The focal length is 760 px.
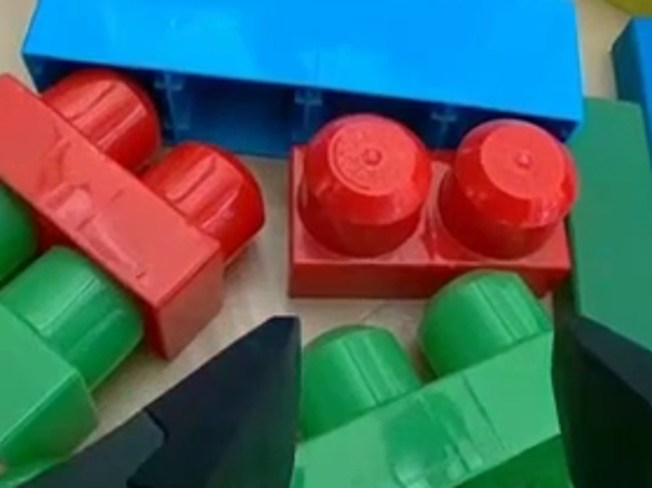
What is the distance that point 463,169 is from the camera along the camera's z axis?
0.158m

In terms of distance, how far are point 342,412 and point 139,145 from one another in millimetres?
74

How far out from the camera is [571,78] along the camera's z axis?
0.175 meters

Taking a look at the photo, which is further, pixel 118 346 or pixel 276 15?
pixel 276 15

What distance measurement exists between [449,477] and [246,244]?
6.6 centimetres

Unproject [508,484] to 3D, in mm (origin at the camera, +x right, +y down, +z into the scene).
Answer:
(34, 44, 140)

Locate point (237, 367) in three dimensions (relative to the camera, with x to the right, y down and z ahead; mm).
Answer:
(-10, 14, 88)

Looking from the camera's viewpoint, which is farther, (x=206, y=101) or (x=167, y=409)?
(x=206, y=101)

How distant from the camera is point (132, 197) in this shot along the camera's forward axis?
0.152 m

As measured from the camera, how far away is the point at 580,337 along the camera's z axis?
9.6 centimetres

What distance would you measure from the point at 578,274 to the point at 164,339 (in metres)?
0.092

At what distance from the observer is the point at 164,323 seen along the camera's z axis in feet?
0.502

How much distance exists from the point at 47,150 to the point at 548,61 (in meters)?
0.114

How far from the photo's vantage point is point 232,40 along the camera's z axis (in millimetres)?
171

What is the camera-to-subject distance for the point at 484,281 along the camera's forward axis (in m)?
0.160

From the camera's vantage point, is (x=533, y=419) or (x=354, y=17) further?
(x=354, y=17)

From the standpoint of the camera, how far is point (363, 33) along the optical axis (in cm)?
17.6
